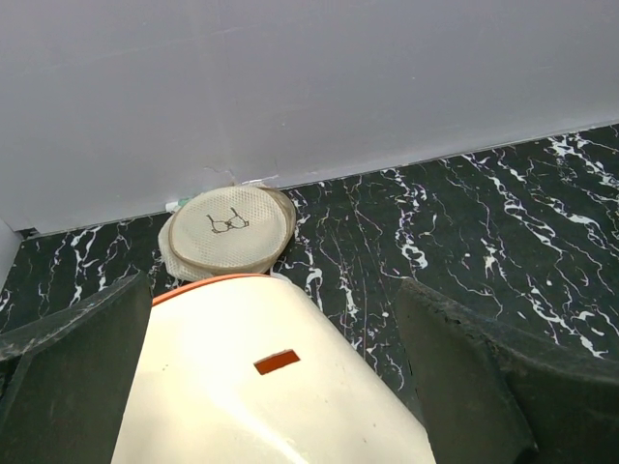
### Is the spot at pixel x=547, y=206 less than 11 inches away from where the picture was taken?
No

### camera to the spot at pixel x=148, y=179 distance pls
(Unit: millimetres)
625

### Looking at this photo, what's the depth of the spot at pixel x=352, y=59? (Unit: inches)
22.3

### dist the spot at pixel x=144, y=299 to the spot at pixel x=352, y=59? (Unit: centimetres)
50.9

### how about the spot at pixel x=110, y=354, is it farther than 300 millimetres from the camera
No

